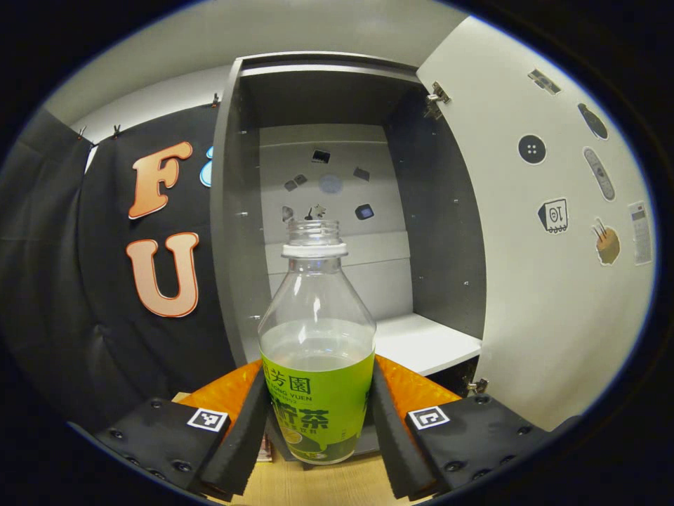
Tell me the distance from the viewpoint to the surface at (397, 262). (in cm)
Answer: 55.7 cm
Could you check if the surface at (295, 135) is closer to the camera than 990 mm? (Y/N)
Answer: Y
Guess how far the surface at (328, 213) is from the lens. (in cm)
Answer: 54.1 cm
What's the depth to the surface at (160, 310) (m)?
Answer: 0.549 m
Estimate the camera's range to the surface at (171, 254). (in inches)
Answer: 22.4 in
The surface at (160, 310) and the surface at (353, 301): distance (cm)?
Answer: 75.6 cm
